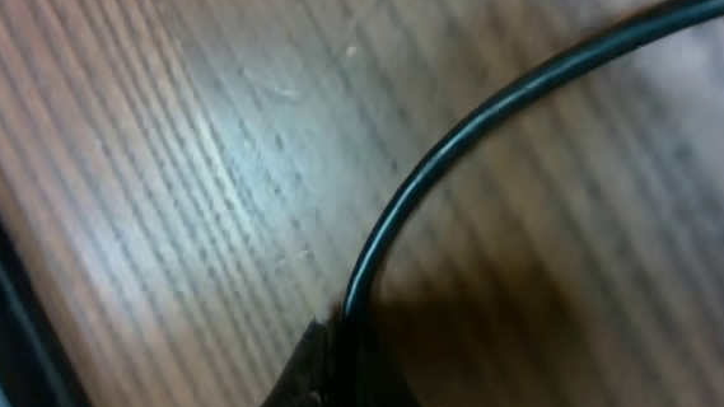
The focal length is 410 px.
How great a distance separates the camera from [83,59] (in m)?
0.101

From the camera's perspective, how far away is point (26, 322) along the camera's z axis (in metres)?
0.123

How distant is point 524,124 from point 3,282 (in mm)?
150

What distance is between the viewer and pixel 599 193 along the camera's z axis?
77 mm

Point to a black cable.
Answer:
[458,132]

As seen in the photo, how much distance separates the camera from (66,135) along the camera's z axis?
108 millimetres

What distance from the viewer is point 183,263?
0.108m

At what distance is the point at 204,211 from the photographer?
4.01 inches

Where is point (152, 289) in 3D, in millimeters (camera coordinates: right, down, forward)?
(-58, 24, 113)

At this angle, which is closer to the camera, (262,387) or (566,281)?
(566,281)

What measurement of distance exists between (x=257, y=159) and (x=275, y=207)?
0.039 ft

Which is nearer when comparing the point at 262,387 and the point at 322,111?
the point at 322,111

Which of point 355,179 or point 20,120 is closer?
point 355,179

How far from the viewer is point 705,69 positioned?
0.068m

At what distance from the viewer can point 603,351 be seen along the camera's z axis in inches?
3.30

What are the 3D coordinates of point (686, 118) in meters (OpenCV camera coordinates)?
(0.055, -0.014, 0.071)

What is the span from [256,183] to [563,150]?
0.214 ft

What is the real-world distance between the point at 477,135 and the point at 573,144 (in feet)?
0.056
